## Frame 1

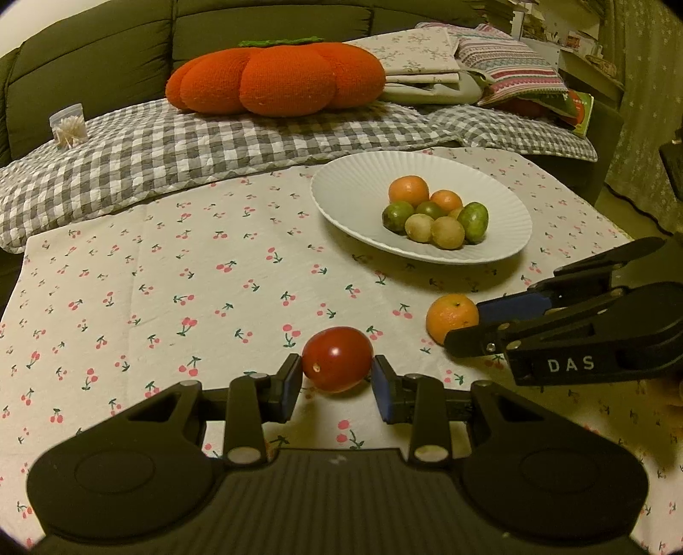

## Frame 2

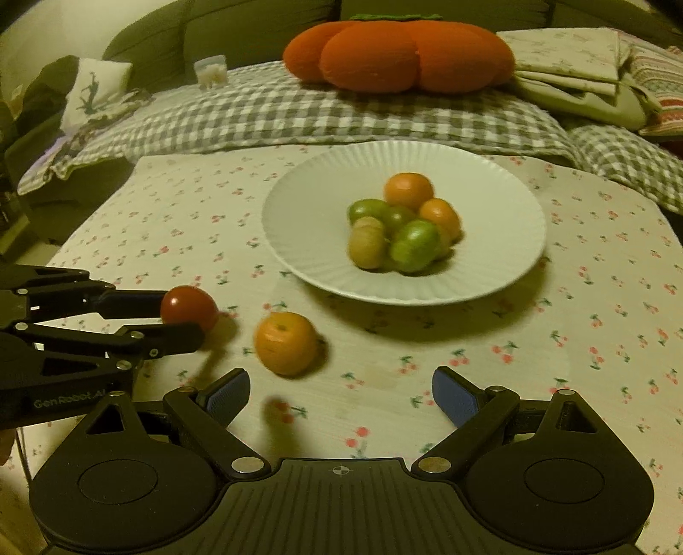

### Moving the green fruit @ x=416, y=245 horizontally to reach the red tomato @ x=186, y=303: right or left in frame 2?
left

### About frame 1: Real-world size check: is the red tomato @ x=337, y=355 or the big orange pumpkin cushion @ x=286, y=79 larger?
big orange pumpkin cushion

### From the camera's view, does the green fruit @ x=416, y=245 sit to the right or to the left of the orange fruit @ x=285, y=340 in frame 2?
right

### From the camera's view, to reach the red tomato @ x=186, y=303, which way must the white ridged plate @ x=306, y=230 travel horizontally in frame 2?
left

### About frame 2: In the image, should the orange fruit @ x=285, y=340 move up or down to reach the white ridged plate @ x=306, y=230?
up

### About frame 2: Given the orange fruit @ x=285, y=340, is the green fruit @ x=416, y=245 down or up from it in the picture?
up

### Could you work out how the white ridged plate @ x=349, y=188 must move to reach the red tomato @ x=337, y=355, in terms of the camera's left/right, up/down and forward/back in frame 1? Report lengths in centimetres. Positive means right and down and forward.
(-1.2, 13.1, -16.3)

